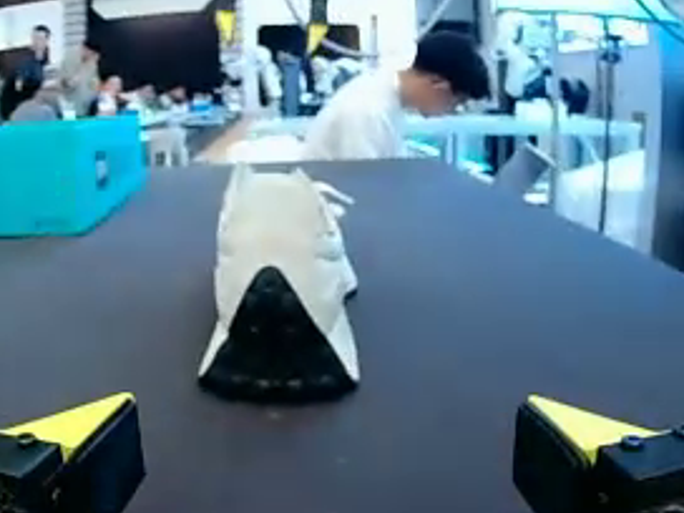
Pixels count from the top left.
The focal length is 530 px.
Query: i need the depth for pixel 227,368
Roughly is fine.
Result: 287 millimetres.
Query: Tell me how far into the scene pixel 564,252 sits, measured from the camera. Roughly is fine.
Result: 544 millimetres.
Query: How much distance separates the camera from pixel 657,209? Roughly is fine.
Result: 1880 millimetres.
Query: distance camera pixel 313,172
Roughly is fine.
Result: 1075 millimetres.
